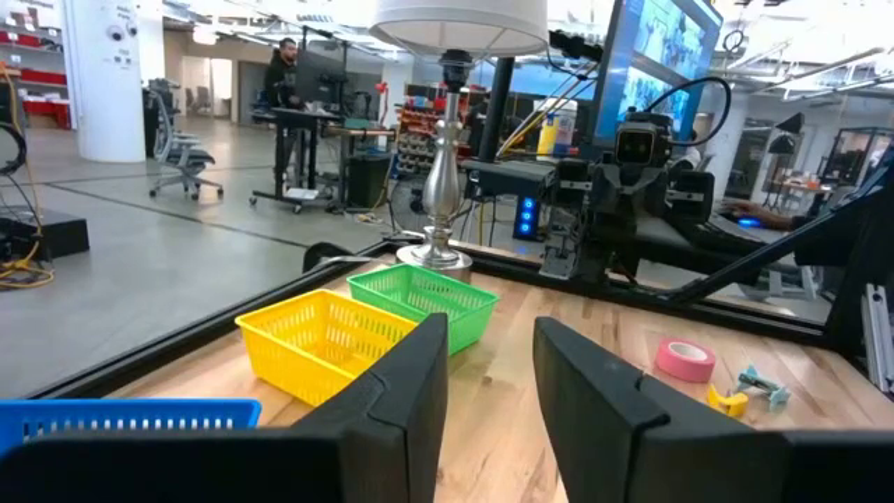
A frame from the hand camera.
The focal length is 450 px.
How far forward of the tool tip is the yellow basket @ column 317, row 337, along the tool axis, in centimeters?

34.8 centimeters from the fingertips.

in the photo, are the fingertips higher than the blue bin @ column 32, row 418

Yes.

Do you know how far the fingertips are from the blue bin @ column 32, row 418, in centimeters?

Around 33.3 centimeters to the blue bin @ column 32, row 418.

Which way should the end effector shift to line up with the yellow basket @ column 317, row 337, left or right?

From what I can see, left.

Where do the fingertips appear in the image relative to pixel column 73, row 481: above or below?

In the image, the fingertips are above pixel column 73, row 481.

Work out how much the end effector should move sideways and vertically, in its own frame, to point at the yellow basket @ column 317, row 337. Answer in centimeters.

It's 16.0 centimeters to the left and 20.1 centimeters down in the gripper's frame.

